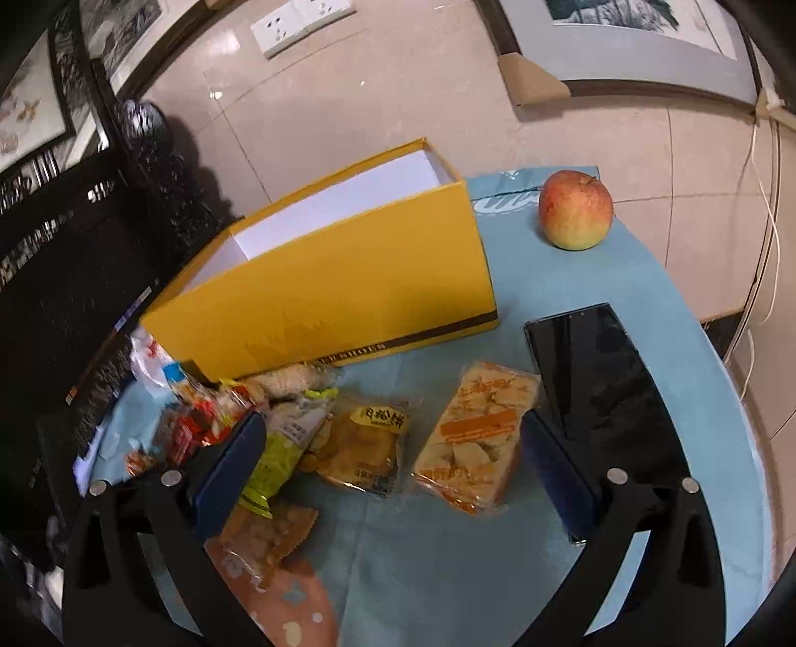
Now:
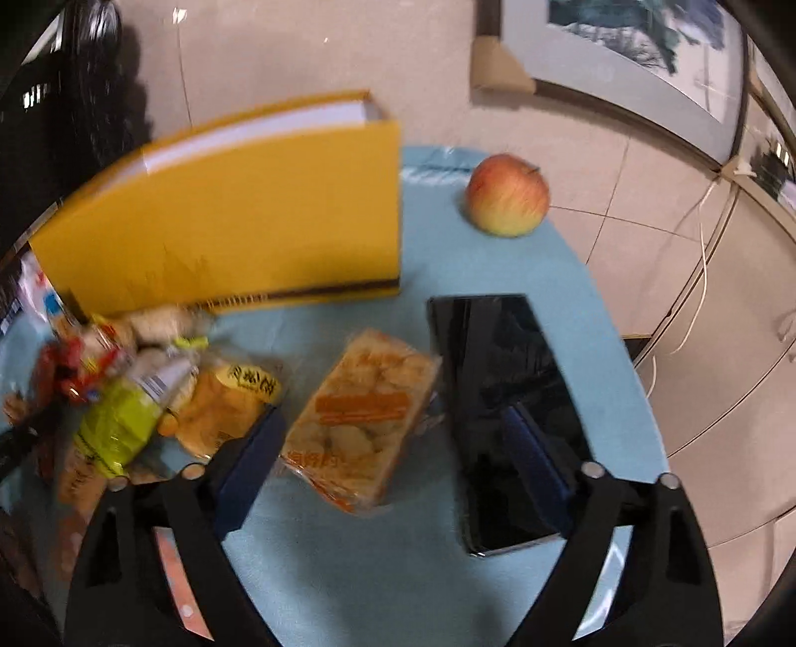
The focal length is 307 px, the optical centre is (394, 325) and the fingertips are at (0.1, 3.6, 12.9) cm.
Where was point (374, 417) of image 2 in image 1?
[489, 433]
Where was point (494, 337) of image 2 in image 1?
[598, 344]
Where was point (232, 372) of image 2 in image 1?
[364, 412]
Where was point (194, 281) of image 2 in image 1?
[315, 340]
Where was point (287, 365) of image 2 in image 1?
[412, 401]
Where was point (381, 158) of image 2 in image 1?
[457, 209]
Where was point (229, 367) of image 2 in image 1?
[361, 409]
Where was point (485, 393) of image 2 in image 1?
[596, 401]
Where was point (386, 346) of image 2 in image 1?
[494, 372]
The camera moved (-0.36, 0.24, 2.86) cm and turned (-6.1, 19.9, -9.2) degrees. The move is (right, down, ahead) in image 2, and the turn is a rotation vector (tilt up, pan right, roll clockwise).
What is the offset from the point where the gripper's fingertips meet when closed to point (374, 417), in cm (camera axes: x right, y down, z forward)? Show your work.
In image 1: (489, 433)
Lens distortion: too large to triangulate
Depth by eye ~ 12.4 cm
Right of the camera = (x - centre x) * depth / focal length = (374 - 394) * 12.4 / 307 = -0.8 cm
Down from the camera = (y - centre y) * depth / focal length = (417 - 325) * 12.4 / 307 = 3.7 cm
From the fingertips = (right, down, depth) - fingertips = (-0.8, 3.7, 12.4) - (0.1, 3.6, 12.9) = (-0.9, 0.1, -0.5) cm
Between the fingers? yes
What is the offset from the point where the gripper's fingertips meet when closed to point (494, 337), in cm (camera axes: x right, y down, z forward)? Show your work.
In image 1: (598, 344)
Lens distortion: too large to triangulate
Depth by eye ~ 17.9 cm
Right of the camera ~ 6.1 cm
Down from the camera ~ 0.7 cm
From the fingertips = (right, down, depth) - fingertips = (6.1, 0.7, 17.9) - (0.1, 3.6, 12.9) = (6.0, -2.9, 5.0) cm
Between the fingers? no
